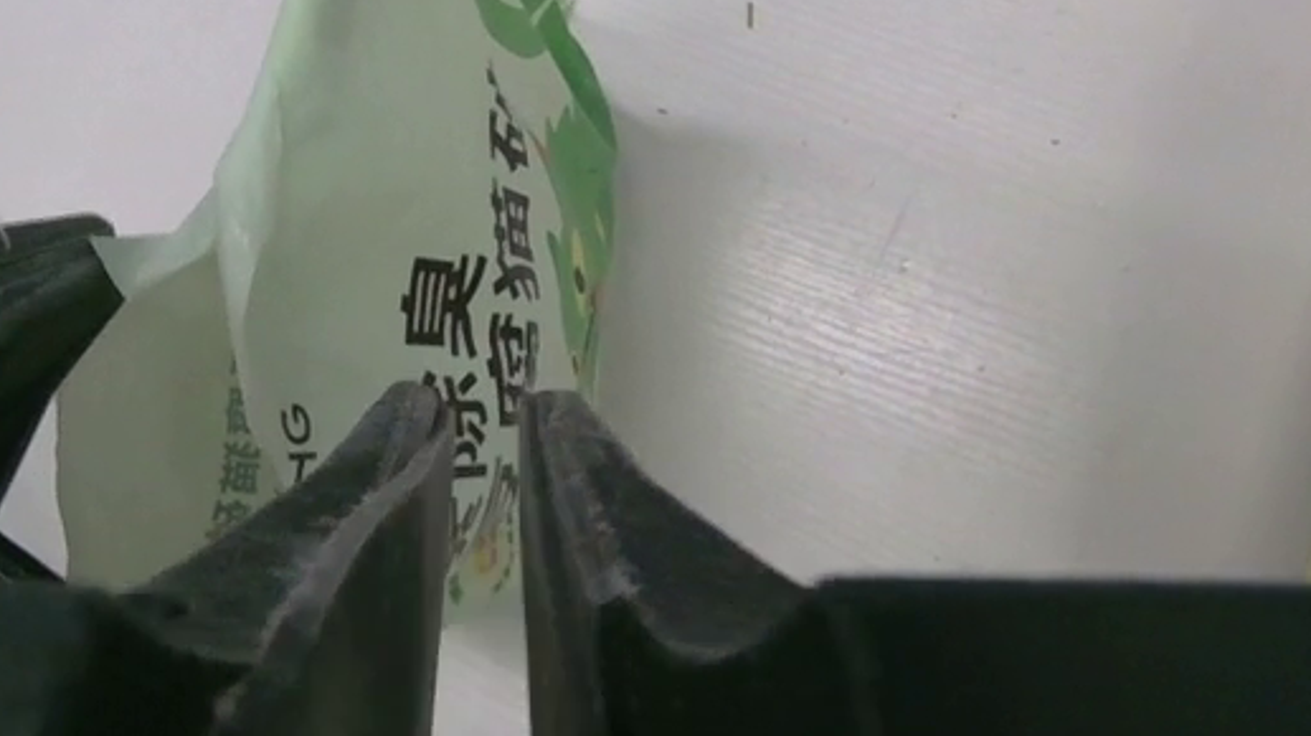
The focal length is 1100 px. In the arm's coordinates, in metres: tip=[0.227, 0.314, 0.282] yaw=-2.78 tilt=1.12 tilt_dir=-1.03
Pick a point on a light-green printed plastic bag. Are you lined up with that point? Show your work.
Light-green printed plastic bag: pixel (386, 252)
Where the gripper would land if lowered straight down: (756, 472)
Offset right in the image ≈ -0.037 m
Offset up in the image ≈ 0.035 m
Image right, in the arm's axes = (cos(yaw), sin(yaw)) = (cos(-2.78), sin(-2.78)) = (-0.935, -0.354)
Image up, in the arm's axes = (-sin(yaw), cos(yaw)) = (0.354, -0.935)
Move = offset right · image right + offset up · image up = -0.037 · (-0.935, -0.354) + 0.035 · (0.354, -0.935) = (0.047, -0.020) m
Goal = tip + move = (0.227, 0.314) + (0.047, -0.020) = (0.274, 0.294) m
Length of the move = √(0.047² + (-0.020)²) = 0.051 m
Lined up (within 0.02 m)? 0.051 ≥ 0.02, so no
